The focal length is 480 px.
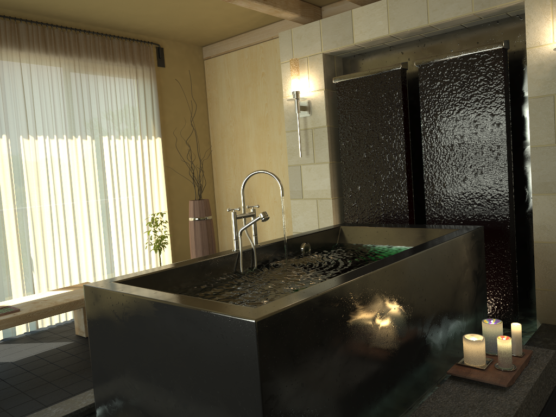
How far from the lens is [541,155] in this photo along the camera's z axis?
10.0ft

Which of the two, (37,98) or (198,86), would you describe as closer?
(37,98)

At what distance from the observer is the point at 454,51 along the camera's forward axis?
335 cm

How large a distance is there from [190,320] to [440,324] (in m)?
1.46

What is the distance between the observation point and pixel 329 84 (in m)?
4.12

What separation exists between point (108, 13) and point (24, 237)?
2032mm

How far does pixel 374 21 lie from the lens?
12.2ft

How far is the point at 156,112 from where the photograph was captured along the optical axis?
4955 mm

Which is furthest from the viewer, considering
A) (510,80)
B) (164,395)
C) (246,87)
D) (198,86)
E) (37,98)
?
(198,86)

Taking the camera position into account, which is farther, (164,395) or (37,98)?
(37,98)

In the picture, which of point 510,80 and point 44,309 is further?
point 510,80

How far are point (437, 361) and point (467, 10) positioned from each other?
2.31 meters

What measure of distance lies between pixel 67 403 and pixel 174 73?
362 centimetres

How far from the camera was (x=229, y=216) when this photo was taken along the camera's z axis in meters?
5.46

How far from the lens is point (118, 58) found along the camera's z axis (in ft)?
15.2

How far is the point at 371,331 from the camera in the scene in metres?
1.99

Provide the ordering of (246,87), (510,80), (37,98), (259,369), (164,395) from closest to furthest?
1. (259,369)
2. (164,395)
3. (510,80)
4. (37,98)
5. (246,87)

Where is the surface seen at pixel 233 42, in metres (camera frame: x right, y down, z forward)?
(-0.48, -1.70, 5.15)

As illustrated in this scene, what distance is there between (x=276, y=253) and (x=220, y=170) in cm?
263

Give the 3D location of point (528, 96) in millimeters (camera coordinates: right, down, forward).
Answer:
(1598, -665, 3071)

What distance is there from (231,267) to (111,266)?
2.24 m

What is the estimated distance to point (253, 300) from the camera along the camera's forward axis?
2119mm

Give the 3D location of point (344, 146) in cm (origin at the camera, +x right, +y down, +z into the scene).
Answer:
(56, -46, 402)
